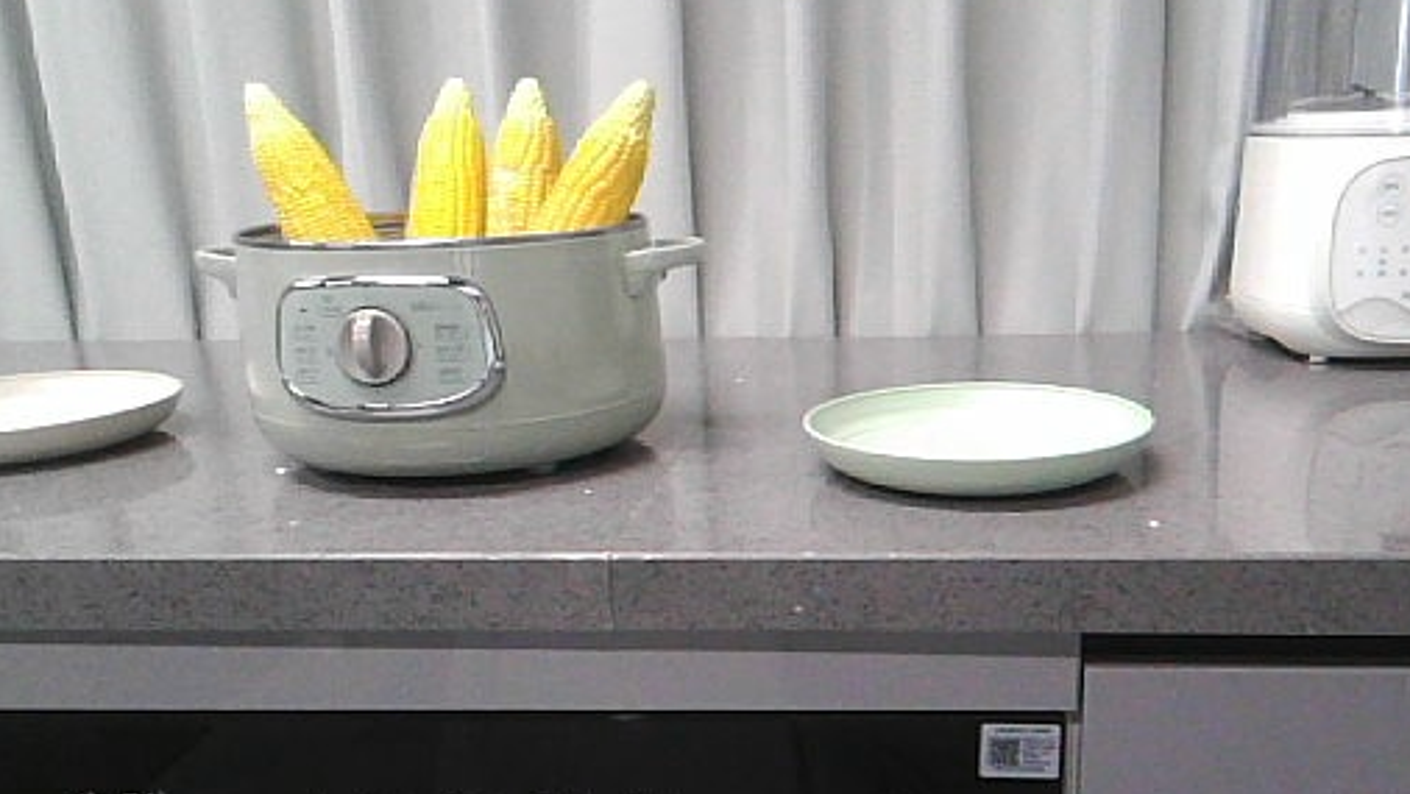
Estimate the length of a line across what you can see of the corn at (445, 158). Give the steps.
Physical span ~ 4.4 cm
Edge pixels: (417, 156), (487, 162)
Apparent span = sqrt((487 - 417)**2 + (162 - 156)**2) = 70 px
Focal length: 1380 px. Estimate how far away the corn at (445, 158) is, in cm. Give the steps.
Depth = focal length * physical span / apparent span = 1380 * 4.4 / 70 = 86.7 cm
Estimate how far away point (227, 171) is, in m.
1.238
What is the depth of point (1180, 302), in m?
1.226
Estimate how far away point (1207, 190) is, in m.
1.184
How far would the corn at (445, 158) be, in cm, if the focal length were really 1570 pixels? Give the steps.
Depth = focal length * physical span / apparent span = 1570 * 4.4 / 70 = 98.7 cm
